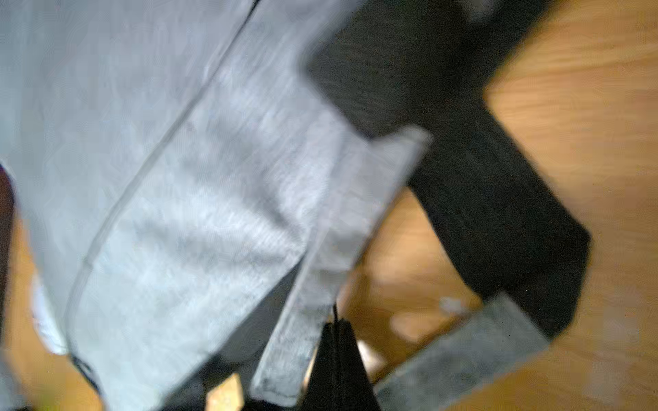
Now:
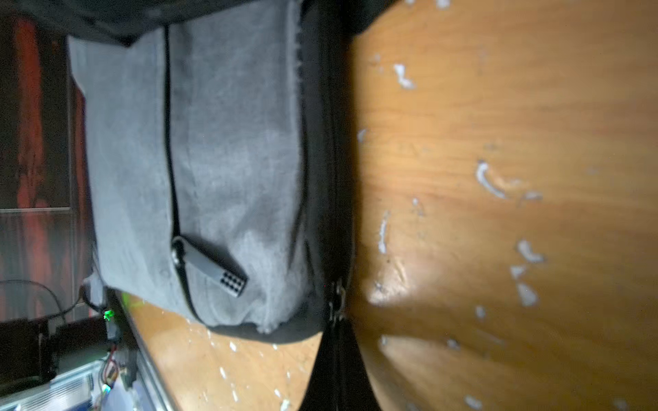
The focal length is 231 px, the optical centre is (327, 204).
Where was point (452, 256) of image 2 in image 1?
out of view
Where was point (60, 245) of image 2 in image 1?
out of view
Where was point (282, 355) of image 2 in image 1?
out of view
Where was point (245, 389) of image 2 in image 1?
out of view
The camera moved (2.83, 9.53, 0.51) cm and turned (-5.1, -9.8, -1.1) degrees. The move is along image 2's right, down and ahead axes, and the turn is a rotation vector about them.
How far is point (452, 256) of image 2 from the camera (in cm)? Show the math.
In image 1: out of view, so can't triangulate
Depth by eye ≈ 7.1 cm
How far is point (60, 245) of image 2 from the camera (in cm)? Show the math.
In image 1: out of view, so can't triangulate
Depth by eye ≈ 54.1 cm
